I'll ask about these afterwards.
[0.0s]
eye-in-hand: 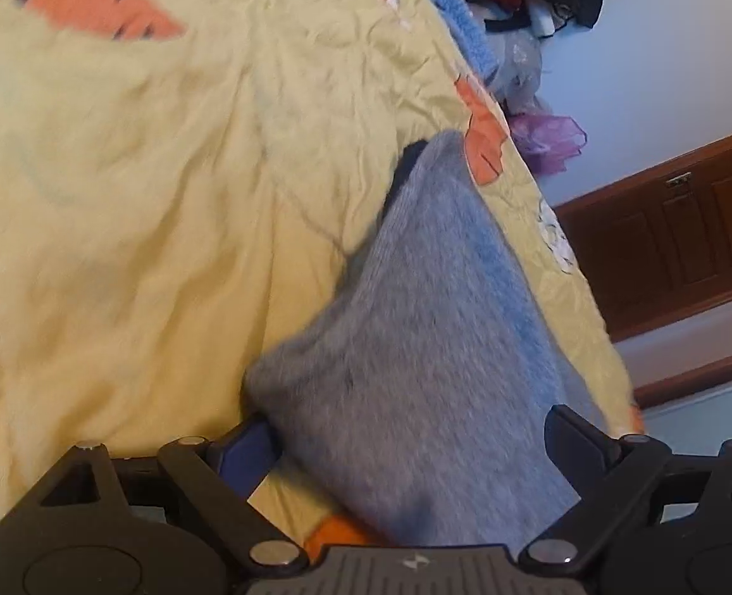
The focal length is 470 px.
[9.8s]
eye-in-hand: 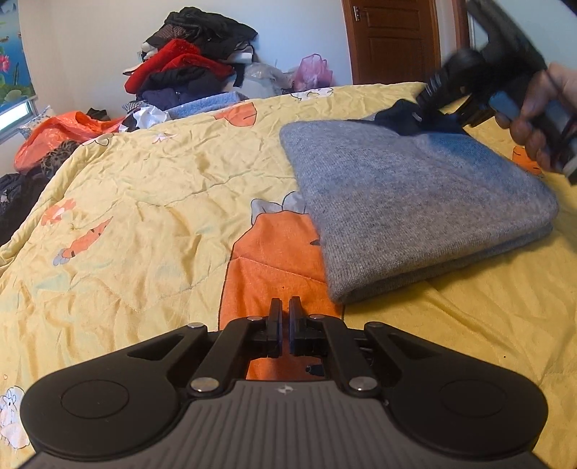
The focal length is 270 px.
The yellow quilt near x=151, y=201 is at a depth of 30.3 cm.
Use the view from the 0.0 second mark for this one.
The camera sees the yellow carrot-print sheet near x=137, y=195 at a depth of 13.0 cm.
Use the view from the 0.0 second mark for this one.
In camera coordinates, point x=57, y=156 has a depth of 11.0 cm.
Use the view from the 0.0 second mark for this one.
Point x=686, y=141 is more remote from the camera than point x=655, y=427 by 53.8 cm.
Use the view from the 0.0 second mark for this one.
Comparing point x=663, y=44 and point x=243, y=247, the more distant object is point x=663, y=44.
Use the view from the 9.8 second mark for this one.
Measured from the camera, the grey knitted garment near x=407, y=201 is 17.1 cm away.
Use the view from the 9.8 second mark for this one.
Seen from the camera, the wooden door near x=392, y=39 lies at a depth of 172.2 cm.
